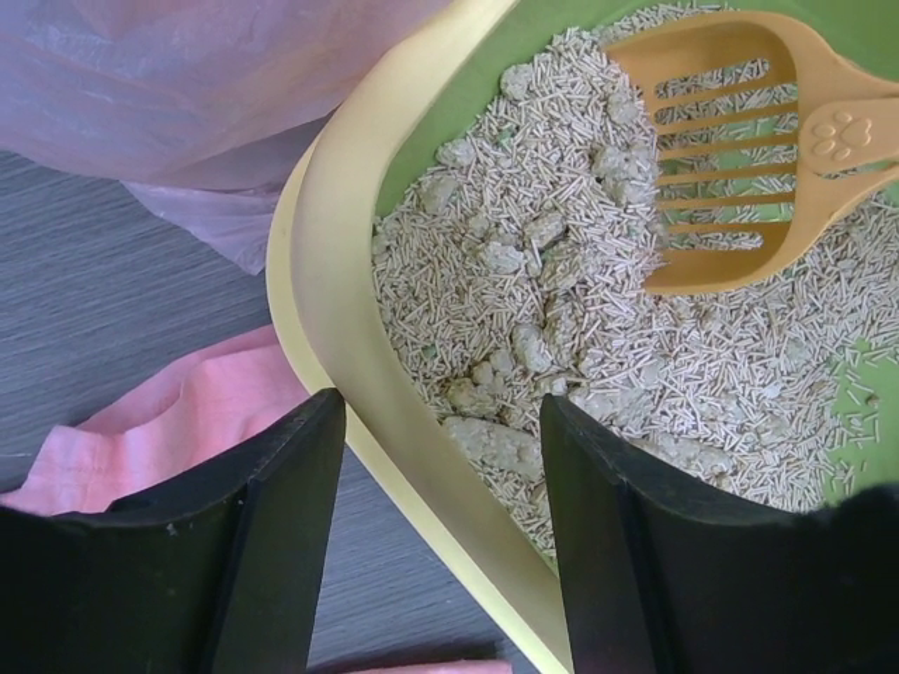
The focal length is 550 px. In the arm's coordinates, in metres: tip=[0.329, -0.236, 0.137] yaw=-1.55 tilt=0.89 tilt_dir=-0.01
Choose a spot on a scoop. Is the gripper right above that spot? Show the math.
Scoop: pixel (847, 108)
Spot straight below the gripper: (437, 380)
Gap right in the picture: about 0.126 m
Gap up in the picture: about 0.090 m
Picture right, in the arm's axes = (cos(yaw), sin(yaw)) = (cos(-1.55), sin(-1.55)) = (0.021, -1.000)
Picture up, in the arm's axes = (-sin(yaw), cos(yaw)) = (1.000, 0.021)
Move = gap right * picture right + gap up * picture up = 0.126 * (0.021, -1.000) + 0.090 * (1.000, 0.021) = (0.093, -0.124) m
New position = tip + move = (0.329, -0.236) + (0.093, -0.124) = (0.422, -0.360) m
Length of the move = sqrt(0.093^2 + (-0.124)^2) = 0.155 m
Lined up (within 0.02 m)? 0.155 >= 0.02, so no
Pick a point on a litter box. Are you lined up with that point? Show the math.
Litter box: pixel (436, 80)
Spot straight below the gripper: (437, 380)
Gap right in the picture: about -0.002 m
Gap up in the picture: about 0.073 m
Picture right, in the arm's axes = (cos(yaw), sin(yaw)) = (cos(-1.55), sin(-1.55)) = (0.021, -1.000)
Picture up, in the arm's axes = (-sin(yaw), cos(yaw)) = (1.000, 0.021)
Move = gap right * picture right + gap up * picture up = -0.002 * (0.021, -1.000) + 0.073 * (1.000, 0.021) = (0.073, 0.004) m
New position = tip + move = (0.329, -0.236) + (0.073, 0.004) = (0.402, -0.232) m
Length of the move = sqrt(0.073^2 + 0.004^2) = 0.073 m
Lined up (within 0.02 m)? 0.073 >= 0.02, so no
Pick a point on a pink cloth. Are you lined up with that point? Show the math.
Pink cloth: pixel (226, 392)
Spot straight below the gripper: (437, 380)
Gap right in the picture: about -0.093 m
Gap up in the picture: about -0.006 m
Picture right, in the arm's axes = (cos(yaw), sin(yaw)) = (cos(-1.55), sin(-1.55)) = (0.021, -1.000)
Picture up, in the arm's axes = (-sin(yaw), cos(yaw)) = (1.000, 0.021)
Move = gap right * picture right + gap up * picture up = -0.093 * (0.021, -1.000) + (-0.006) * (1.000, 0.021) = (-0.008, 0.093) m
New position = tip + move = (0.329, -0.236) + (-0.008, 0.093) = (0.321, -0.143) m
Length of the move = sqrt((-0.008)^2 + 0.093^2) = 0.093 m
Lined up (within 0.02 m)? 0.093 >= 0.02, so no
